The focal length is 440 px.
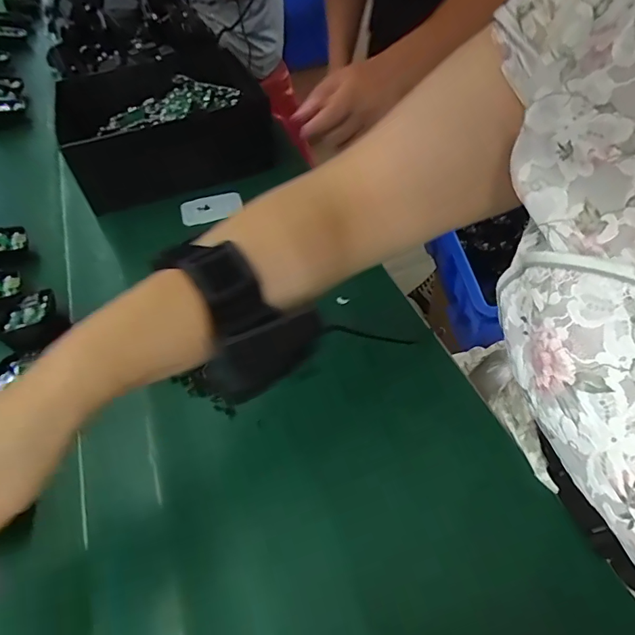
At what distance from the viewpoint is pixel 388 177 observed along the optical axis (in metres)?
0.267

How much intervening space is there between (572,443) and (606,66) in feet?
0.506

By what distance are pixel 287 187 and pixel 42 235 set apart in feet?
1.906

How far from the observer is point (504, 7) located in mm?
218

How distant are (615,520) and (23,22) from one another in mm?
1242

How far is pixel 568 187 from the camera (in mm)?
199

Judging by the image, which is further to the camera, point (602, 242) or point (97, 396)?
point (97, 396)

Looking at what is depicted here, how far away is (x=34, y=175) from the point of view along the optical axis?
653 millimetres

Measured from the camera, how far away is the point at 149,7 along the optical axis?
2.223 feet

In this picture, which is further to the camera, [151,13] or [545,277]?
[151,13]

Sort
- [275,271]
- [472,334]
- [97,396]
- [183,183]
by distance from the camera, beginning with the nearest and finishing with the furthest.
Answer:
[97,396]
[275,271]
[183,183]
[472,334]

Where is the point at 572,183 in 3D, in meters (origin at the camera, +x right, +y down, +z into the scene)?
(0.114, -0.060, 0.197)

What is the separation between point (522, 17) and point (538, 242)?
0.341ft

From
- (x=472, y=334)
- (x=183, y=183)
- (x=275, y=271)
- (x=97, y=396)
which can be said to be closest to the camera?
(x=97, y=396)

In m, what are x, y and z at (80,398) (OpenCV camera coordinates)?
(-0.113, 0.039, 0.212)

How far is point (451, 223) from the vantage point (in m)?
0.279

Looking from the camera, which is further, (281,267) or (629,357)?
(281,267)

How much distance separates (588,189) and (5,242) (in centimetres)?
51.7

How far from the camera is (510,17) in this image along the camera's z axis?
210mm

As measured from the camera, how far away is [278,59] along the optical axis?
1201 millimetres

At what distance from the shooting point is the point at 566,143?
0.623ft

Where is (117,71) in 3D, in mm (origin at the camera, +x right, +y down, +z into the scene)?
(-256, -315, 566)

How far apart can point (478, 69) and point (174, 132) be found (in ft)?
1.150
